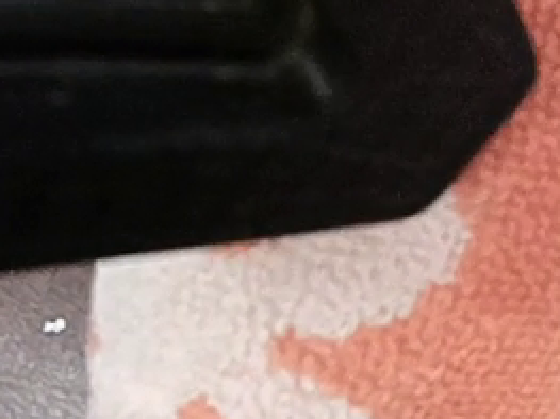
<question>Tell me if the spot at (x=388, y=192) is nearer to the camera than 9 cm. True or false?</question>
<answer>True.</answer>
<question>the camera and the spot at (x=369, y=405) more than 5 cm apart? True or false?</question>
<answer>True.</answer>
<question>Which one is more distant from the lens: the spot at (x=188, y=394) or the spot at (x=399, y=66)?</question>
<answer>The spot at (x=188, y=394).</answer>
